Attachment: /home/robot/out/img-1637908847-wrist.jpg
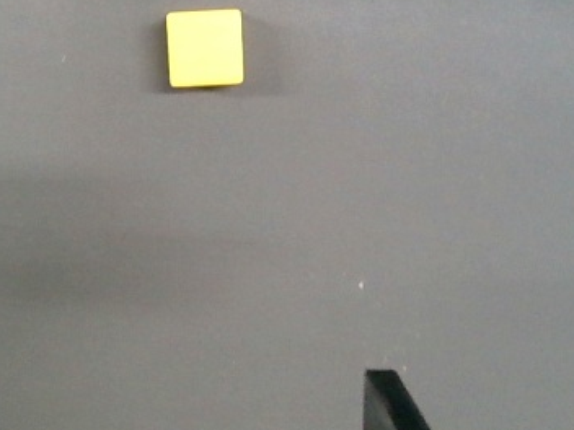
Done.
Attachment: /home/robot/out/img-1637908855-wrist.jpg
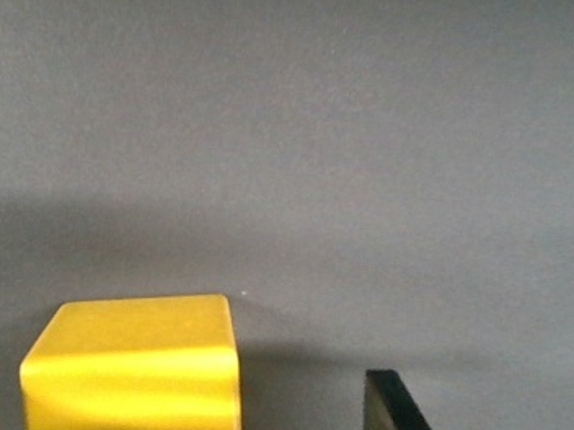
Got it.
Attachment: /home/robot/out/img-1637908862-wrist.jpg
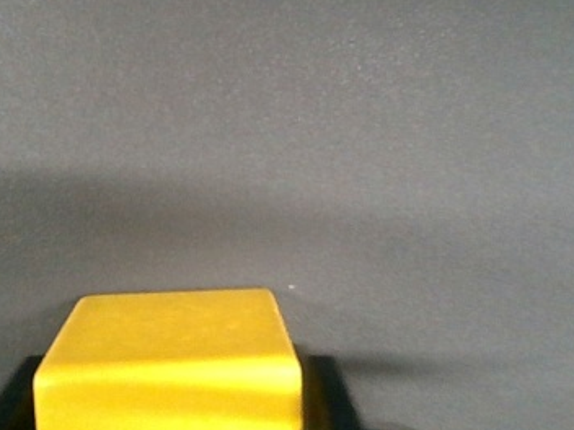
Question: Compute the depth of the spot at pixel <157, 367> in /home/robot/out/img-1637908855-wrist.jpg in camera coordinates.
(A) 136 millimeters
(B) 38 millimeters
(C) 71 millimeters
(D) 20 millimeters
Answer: A

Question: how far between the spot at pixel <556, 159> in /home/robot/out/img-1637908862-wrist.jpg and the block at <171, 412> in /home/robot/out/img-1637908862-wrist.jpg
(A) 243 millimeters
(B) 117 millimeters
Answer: B

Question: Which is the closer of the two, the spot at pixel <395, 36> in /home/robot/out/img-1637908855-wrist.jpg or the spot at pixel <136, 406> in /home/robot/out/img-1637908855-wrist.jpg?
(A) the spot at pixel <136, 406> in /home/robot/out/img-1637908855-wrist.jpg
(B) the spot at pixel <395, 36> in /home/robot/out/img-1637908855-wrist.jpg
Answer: A

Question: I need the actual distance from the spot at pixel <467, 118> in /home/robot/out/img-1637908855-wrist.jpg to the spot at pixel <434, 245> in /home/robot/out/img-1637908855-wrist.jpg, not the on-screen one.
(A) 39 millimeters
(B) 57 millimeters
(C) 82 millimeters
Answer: A

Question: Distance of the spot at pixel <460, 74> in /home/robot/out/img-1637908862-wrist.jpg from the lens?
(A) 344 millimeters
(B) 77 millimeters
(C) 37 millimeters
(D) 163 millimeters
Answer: D

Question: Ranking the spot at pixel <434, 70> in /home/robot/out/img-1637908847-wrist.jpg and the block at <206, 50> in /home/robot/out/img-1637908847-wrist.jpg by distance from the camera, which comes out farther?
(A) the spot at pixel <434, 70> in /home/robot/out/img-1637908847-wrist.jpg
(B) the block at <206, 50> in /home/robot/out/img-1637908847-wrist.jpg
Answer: A

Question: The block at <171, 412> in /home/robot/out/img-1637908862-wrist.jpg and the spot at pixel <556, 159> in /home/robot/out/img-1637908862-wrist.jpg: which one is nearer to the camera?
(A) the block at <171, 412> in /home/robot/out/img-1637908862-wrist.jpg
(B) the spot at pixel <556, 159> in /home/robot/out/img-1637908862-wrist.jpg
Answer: A

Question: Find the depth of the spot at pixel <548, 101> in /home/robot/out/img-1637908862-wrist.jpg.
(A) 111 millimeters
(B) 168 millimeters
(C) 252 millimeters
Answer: B

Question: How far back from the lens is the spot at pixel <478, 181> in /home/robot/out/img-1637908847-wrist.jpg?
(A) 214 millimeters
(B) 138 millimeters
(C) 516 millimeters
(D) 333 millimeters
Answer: C

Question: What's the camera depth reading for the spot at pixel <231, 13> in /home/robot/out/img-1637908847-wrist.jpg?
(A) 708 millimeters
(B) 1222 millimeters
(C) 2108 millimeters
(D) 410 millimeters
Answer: D

